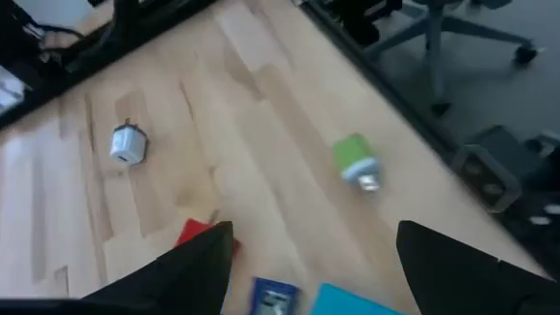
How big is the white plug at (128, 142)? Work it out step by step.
Real span: about 4.4 cm
Edges: (125, 164), (131, 124)
Apparent span = sqrt((131 - 125)^2 + (164 - 124)^2) = 40 px
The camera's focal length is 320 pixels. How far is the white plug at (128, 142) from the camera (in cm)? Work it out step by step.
Distance = focal length * real span / apparent span = 320 * 4.4 / 40 = 35.2 cm
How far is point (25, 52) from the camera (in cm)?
41.9
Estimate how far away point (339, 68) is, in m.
0.337
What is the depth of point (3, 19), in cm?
38.6
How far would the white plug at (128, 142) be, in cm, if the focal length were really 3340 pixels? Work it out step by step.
Distance = focal length * real span / apparent span = 3340 * 4.4 / 40 = 367.4 cm
